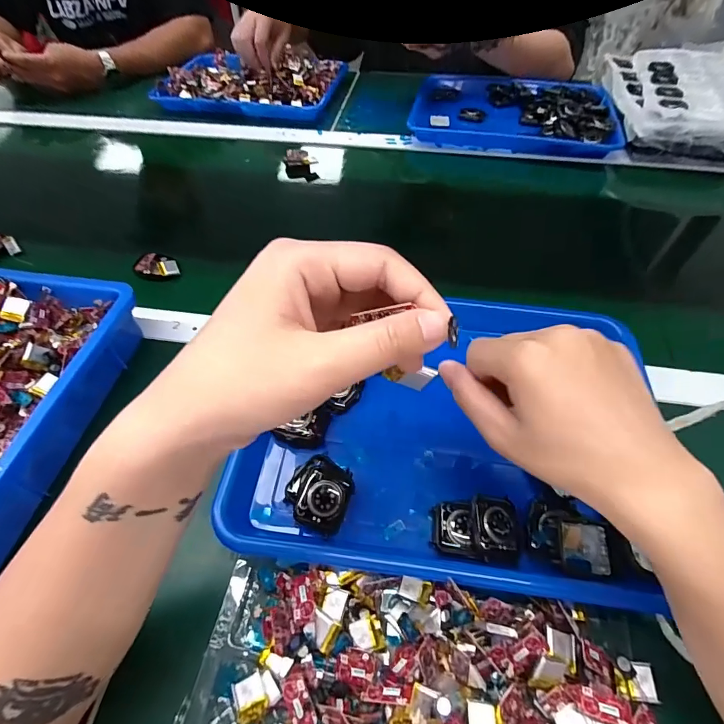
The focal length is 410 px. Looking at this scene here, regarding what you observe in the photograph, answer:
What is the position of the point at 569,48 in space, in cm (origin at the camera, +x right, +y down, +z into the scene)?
(37.8, -57.2, 74.1)

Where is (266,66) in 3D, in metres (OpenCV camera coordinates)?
(-0.169, -0.524, 0.718)

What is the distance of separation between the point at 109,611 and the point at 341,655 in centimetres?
14.0

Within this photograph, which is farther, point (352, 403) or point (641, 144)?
point (641, 144)

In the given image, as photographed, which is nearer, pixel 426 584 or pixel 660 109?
pixel 426 584

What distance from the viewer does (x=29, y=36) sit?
3.219 feet

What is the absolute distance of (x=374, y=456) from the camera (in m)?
0.34

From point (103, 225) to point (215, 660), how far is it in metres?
1.50

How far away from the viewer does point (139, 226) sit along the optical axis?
1423 mm

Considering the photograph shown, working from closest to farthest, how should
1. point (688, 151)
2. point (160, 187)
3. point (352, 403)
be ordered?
1. point (352, 403)
2. point (688, 151)
3. point (160, 187)

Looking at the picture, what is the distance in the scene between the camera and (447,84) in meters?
0.76

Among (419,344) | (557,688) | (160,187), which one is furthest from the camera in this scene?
(160,187)

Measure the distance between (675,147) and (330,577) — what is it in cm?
73.5

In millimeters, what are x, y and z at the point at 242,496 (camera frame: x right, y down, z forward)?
(-88, 98, 297)

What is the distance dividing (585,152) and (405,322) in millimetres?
645

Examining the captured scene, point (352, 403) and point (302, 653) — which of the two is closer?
point (302, 653)

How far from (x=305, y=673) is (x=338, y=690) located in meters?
0.02

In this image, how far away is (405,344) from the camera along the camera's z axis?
14.9cm

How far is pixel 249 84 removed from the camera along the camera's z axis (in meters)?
0.74

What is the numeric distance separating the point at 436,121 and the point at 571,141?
0.734ft

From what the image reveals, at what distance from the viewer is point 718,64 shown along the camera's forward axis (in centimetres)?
70.5

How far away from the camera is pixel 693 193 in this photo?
2.088 ft

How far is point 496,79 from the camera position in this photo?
2.458 ft
